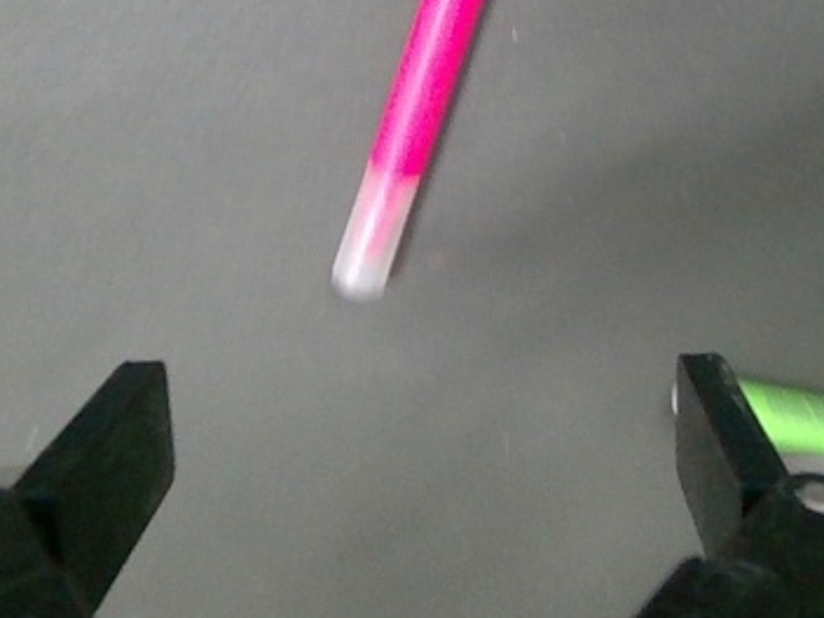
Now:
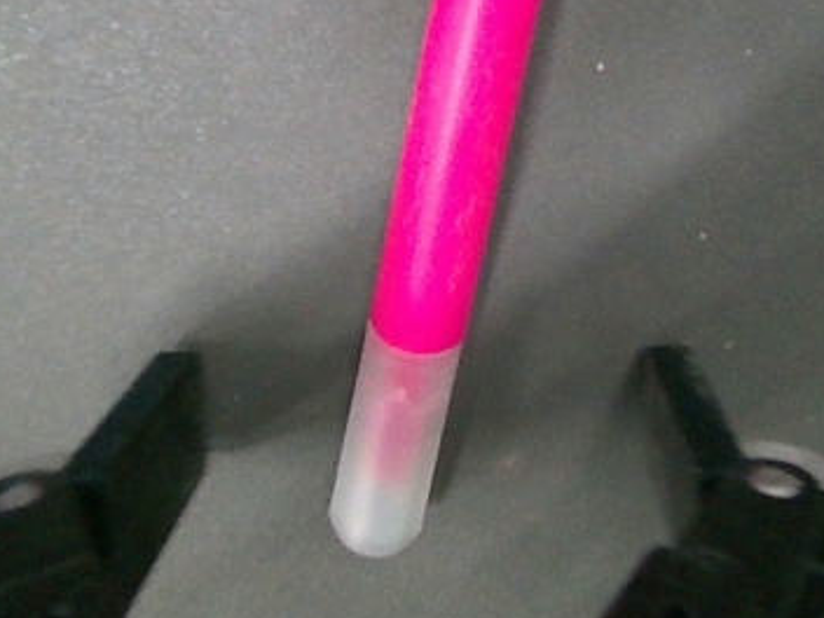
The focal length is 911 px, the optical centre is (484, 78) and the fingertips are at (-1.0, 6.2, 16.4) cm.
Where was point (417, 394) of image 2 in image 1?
[389, 207]
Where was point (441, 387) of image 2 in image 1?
[405, 203]
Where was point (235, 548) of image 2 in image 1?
[256, 287]
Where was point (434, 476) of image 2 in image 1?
[391, 263]
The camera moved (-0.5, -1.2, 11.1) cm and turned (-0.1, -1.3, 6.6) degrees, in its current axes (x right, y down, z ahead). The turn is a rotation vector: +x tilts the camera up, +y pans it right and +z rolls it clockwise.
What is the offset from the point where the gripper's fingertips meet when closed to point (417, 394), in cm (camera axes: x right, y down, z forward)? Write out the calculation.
Match in image 1: (389, 207)
Lens distortion: small
With the camera's turn undone = (389, 207) rotated by (0.1, 1.3, -6.6) degrees = (425, 214)
Parallax in y = 214 - 394 = -180 px
Pixels from centre = 214 - 78 = 136 px
Depth = (focal length * move down - pixels from centre * move ahead) / parallax = (911 * (-1.2) - 136 * 11.1) / (-180) = (-1093.2 - 1509.6) / (-180) = -2602.8 / (-180) = 14.5 cm
Right of the camera = (x - centre x) * depth / focal length = (417 - 484) * 14.5 / 911 = -1.1 cm
Down from the camera = (y - centre y) * depth / focal length = (394 - 78) * 14.5 / 911 = 5.0 cm
Offset = (right, down, depth) - fingertips = (-1.1, 5.0, 14.5) - (-1.0, 6.2, 16.4) = (-0.1, -1.2, -1.9) cm
Would closing now pinch that exact spot? maybe
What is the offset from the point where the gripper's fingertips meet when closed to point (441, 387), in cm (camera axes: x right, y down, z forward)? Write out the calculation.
Match in image 1: (405, 203)
Lens distortion: small
With the camera's turn undone = (405, 203) rotated by (0.1, 1.3, -6.6) degrees = (441, 208)
Parallax in y = 208 - 387 = -179 px
Pixels from centre = 208 - 78 = 130 px
Depth = (focal length * move down - pixels from centre * move ahead) / parallax = (911 * (-1.2) - 130 * 11.1) / (-179) = (-1093.2 - 1443) / (-179) = -2536.2 / (-179) = 14.2 cm
Right of the camera = (x - centre x) * depth / focal length = (441 - 484) * 14.2 / 911 = -0.7 cm
Down from the camera = (y - centre y) * depth / focal length = (387 - 78) * 14.2 / 911 = 4.8 cm
Offset = (right, down, depth) - fingertips = (-0.7, 4.8, 14.2) - (-1.0, 6.2, 16.4) = (0.3, -1.4, -2.2) cm
Would closing now pinch that exact spot? maybe
